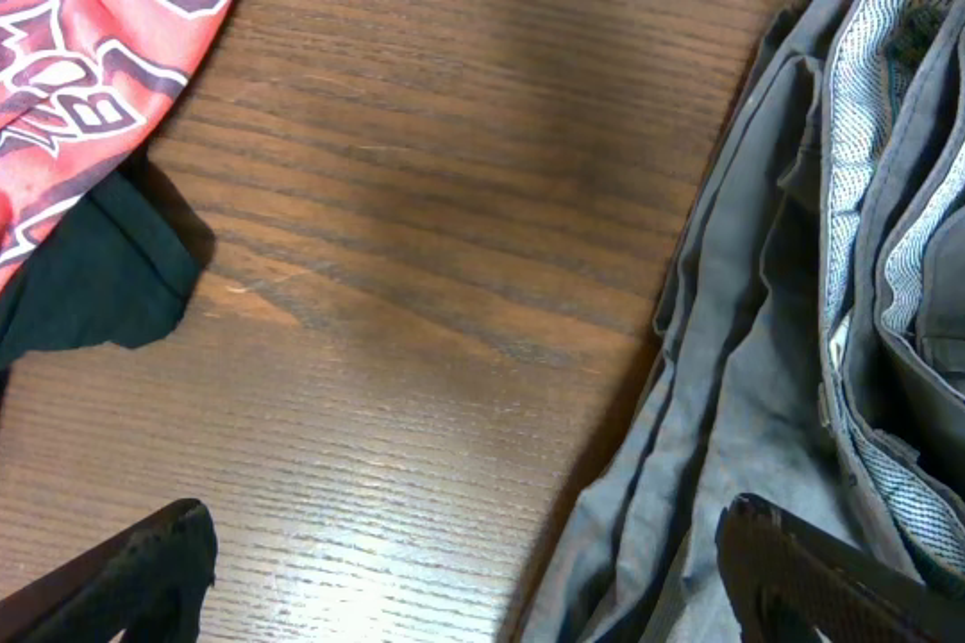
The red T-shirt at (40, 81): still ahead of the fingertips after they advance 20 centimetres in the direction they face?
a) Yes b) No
b) No
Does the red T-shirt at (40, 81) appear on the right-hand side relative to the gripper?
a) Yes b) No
b) No
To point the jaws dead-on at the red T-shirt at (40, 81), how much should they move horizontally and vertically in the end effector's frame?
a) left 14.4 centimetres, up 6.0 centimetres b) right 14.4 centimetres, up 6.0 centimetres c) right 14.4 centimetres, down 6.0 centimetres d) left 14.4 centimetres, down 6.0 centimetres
a) left 14.4 centimetres, up 6.0 centimetres
